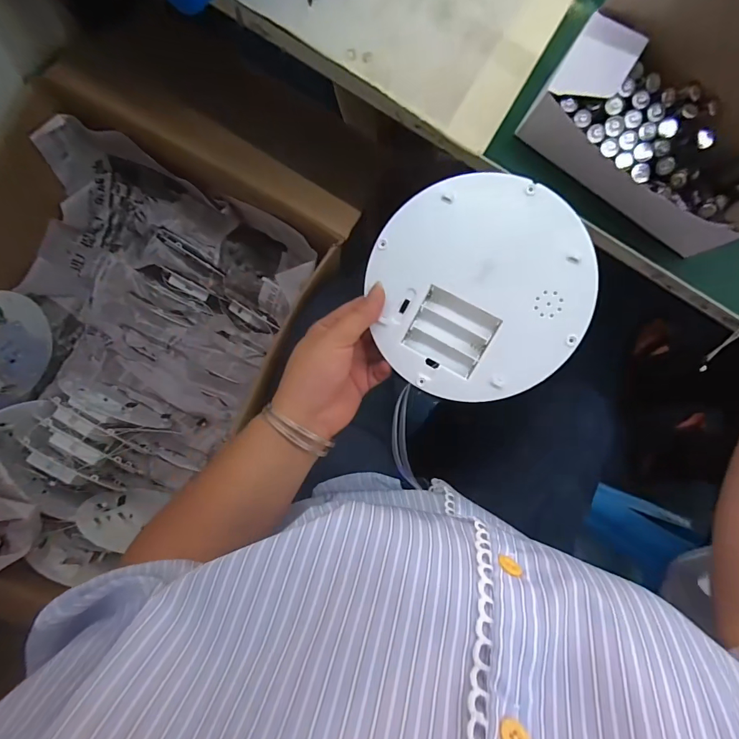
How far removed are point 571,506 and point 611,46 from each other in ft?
1.433

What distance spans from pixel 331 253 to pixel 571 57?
264mm

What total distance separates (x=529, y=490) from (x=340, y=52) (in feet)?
1.551

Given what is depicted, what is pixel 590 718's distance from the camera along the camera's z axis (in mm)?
190

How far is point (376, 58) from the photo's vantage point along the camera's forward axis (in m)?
0.331

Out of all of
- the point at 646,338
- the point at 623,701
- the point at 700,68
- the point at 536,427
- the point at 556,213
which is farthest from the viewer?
the point at 646,338

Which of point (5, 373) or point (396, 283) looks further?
point (5, 373)

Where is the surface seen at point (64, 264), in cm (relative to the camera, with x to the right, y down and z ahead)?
(-42.3, -14.3, 57.1)

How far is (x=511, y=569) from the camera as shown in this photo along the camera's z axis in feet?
0.673

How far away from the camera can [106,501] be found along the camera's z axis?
53.3 centimetres

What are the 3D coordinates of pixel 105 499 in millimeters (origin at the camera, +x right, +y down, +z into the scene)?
(-357, 178, 537)

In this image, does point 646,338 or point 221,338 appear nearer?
point 221,338

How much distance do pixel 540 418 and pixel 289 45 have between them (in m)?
0.440

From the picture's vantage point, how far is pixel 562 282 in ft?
0.916

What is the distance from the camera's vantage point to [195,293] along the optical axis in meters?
0.633

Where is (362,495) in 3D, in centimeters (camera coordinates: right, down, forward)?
(-0.6, 10.8, 34.1)

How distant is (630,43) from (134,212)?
1.908ft

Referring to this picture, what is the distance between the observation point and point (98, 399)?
562 millimetres

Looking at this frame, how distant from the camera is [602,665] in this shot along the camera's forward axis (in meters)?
0.206

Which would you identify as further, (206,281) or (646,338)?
(646,338)

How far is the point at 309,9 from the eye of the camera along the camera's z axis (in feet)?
1.075

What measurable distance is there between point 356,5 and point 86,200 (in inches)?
17.10

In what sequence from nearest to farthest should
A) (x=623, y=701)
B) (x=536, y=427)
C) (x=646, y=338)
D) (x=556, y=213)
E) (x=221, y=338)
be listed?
(x=623, y=701), (x=556, y=213), (x=536, y=427), (x=221, y=338), (x=646, y=338)
